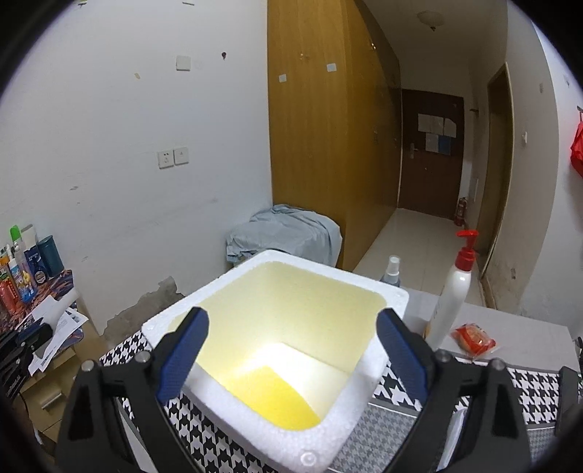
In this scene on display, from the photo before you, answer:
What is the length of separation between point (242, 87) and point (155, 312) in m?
1.452

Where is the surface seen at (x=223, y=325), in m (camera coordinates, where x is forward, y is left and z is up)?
(0.217, 0.071, -0.081)

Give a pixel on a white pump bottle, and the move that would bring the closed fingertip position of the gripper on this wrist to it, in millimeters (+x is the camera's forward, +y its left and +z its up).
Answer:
[452, 291], offset (108, -213, -22)

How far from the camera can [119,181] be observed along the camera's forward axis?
0.736 meters

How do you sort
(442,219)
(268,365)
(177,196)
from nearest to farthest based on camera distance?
(268,365) → (177,196) → (442,219)

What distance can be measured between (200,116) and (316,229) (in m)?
0.946

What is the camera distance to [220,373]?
0.232 meters

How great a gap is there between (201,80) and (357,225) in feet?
4.818

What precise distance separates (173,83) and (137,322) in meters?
1.256

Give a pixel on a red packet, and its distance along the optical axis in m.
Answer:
[473,340], 0.257 m

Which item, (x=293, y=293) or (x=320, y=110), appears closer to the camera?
(x=293, y=293)

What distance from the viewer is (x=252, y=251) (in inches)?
48.47

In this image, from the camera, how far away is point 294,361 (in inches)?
11.08

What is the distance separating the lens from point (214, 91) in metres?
0.978

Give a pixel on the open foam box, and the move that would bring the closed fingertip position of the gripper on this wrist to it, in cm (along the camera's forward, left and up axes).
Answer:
[254, 418], offset (-3.6, 2.1, -5.6)

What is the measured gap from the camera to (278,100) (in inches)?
51.07

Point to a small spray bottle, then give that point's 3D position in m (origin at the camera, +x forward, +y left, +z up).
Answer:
[392, 271], at (0.316, -0.153, -0.037)

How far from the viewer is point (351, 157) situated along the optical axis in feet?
4.214

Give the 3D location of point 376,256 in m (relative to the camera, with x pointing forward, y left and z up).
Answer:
(2.084, -0.831, -0.086)

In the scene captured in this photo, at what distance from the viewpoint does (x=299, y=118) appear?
127.8 cm

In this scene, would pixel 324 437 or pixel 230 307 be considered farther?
pixel 230 307
